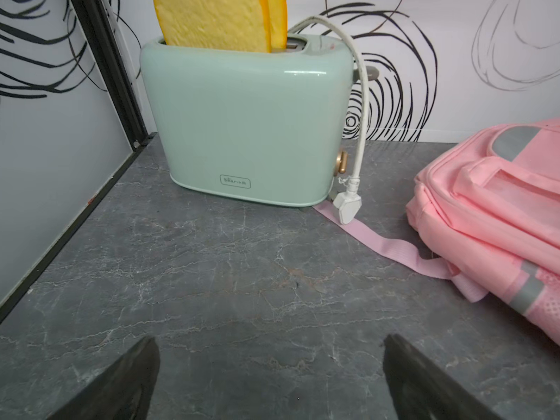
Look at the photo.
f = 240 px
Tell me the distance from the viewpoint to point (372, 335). 20.8 centimeters
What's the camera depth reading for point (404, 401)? 8.3 centimeters
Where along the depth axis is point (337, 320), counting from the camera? 21.6 centimeters
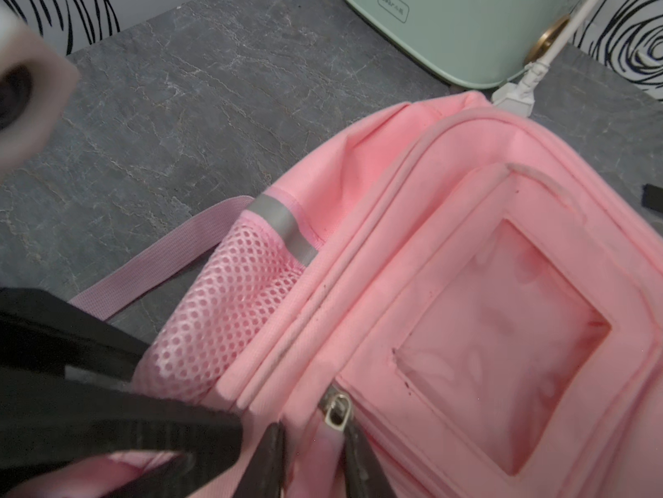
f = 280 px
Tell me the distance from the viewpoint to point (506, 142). 13.7 centimeters
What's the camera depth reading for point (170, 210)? 22.0 centimeters
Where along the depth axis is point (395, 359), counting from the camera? 10.5 centimeters
